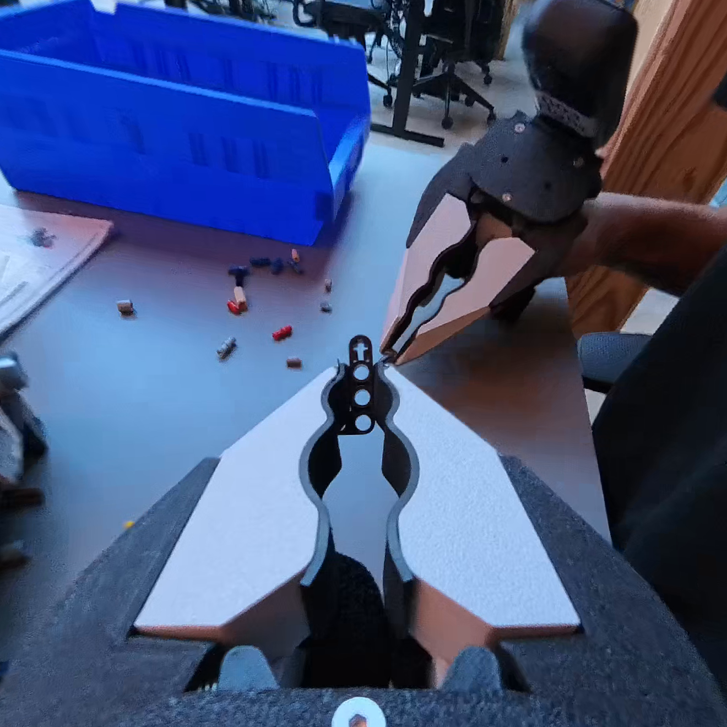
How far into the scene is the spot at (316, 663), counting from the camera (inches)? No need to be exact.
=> Its depth is about 6 inches.
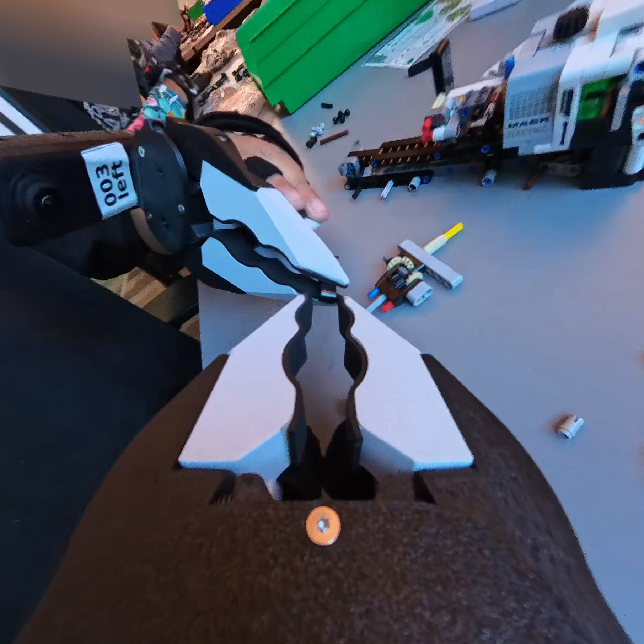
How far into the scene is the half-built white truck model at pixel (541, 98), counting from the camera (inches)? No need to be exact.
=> Its depth is about 6 inches.
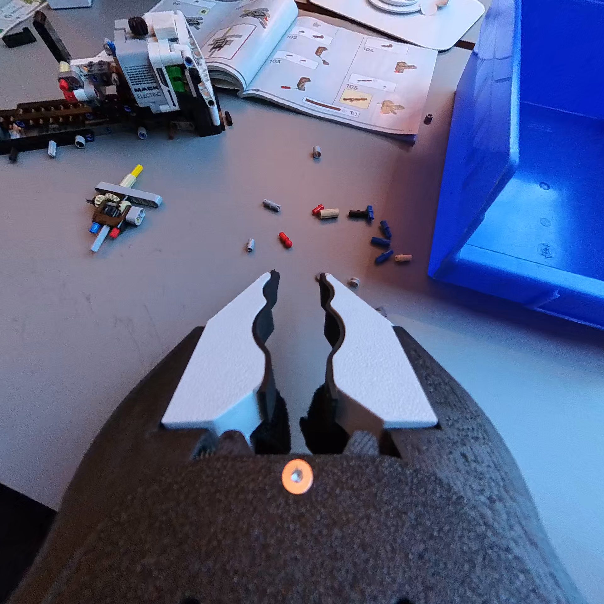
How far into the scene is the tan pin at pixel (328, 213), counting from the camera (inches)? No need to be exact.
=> Its depth is about 9 inches.
